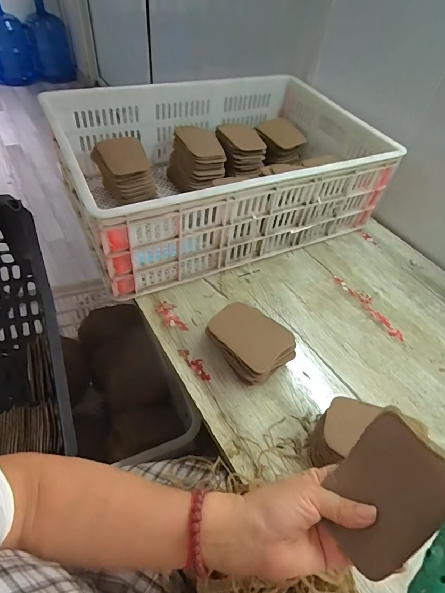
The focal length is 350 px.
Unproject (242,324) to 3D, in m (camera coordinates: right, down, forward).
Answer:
(0.030, 0.042, 0.523)

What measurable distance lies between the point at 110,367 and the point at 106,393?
0.059 meters

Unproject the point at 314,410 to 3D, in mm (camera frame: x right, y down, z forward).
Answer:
(134, 166, 512)

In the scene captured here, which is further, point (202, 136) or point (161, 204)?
point (202, 136)

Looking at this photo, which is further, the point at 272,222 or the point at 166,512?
the point at 272,222

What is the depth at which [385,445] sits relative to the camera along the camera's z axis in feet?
1.004

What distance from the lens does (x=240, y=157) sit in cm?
83.7

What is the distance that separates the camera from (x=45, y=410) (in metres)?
0.647

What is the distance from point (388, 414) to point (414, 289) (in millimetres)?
472

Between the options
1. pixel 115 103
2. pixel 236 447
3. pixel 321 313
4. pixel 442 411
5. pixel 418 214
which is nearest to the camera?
pixel 236 447

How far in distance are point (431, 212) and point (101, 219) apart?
0.776 metres

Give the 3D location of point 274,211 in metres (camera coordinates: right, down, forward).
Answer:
(0.094, -0.155, 0.635)

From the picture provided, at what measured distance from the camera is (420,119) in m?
0.710

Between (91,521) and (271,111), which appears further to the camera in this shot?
(271,111)

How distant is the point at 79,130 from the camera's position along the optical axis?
779mm

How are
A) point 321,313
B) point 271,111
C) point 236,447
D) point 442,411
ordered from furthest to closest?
1. point 271,111
2. point 321,313
3. point 442,411
4. point 236,447

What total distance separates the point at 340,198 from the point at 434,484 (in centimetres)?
55.8

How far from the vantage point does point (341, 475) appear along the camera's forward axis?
0.319 m

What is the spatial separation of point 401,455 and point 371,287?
45.8 cm

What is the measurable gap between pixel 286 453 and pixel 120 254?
0.367 meters

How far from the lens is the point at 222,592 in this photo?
0.347 meters

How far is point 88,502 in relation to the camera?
295mm

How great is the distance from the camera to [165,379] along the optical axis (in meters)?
0.767
